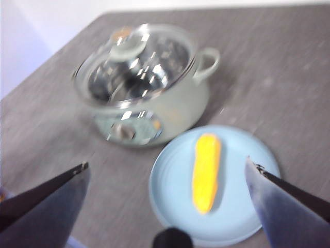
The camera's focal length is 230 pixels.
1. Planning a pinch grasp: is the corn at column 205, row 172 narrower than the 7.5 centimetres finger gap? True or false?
True.
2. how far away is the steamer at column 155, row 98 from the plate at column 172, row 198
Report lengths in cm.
16.4 centimetres.
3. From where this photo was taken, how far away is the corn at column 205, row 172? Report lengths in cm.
35.7 centimetres.
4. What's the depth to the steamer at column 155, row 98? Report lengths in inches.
14.2 inches.
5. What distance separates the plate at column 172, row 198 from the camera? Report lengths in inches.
14.9 inches.
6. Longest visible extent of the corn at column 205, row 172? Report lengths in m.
0.130 metres.
